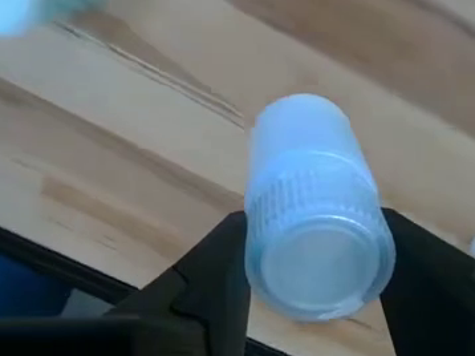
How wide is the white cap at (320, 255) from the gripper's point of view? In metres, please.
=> 0.029
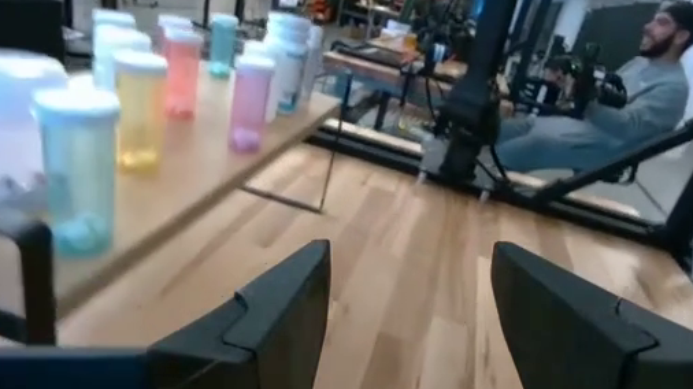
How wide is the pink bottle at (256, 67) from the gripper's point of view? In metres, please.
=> 0.023
